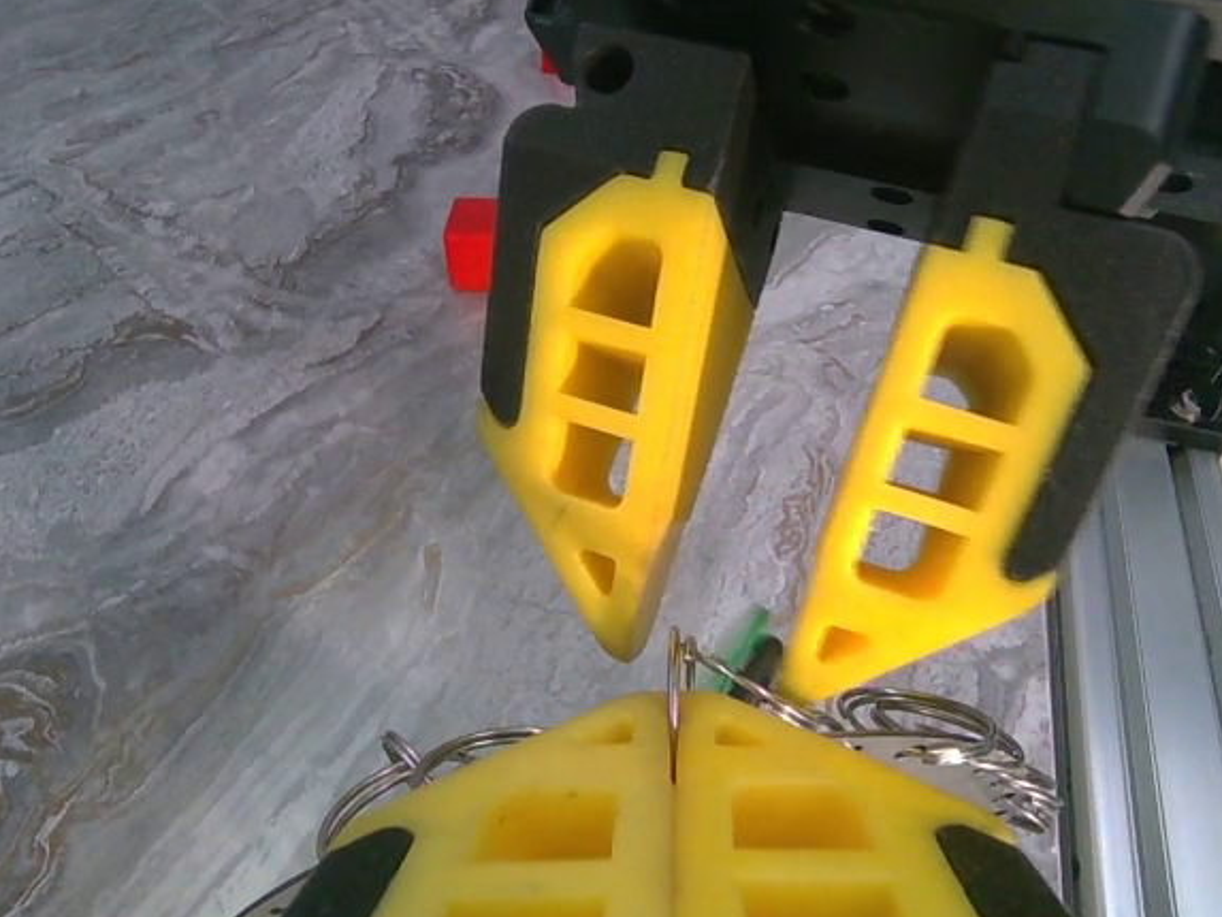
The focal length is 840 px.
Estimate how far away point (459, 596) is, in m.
0.265
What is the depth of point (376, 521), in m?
0.282
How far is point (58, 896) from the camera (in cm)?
20.4
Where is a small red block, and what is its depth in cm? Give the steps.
Location: (474, 239)
Opposite edges: (470, 197), (470, 293)
Size in the image = 293 - 197 = 96 px
Real size ≈ 4.1 cm
Distance from the camera = focal length × real size / size in the image = 840 × 4.1 / 96 = 35.9 cm
